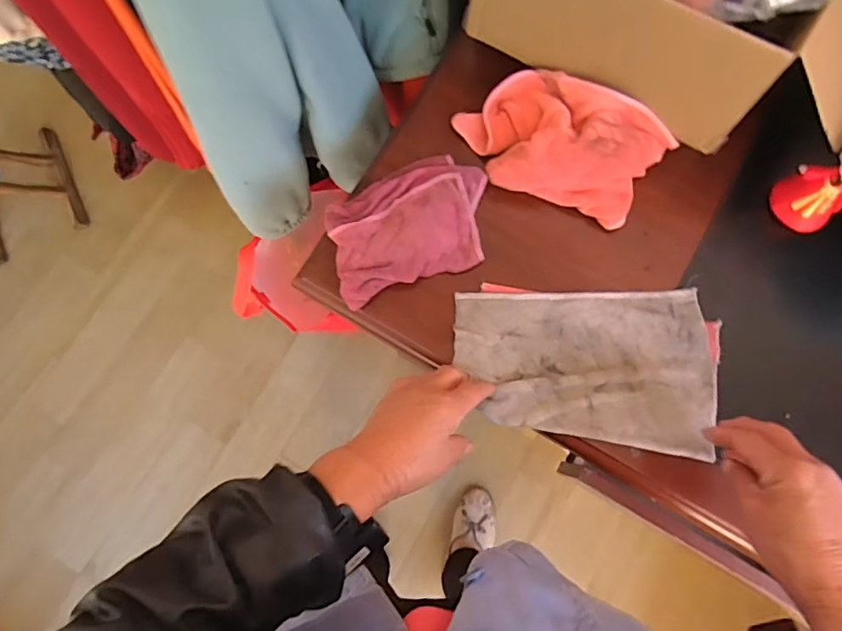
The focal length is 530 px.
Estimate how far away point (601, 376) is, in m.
0.496
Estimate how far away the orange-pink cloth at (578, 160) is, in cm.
53.0
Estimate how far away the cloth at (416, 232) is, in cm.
52.8
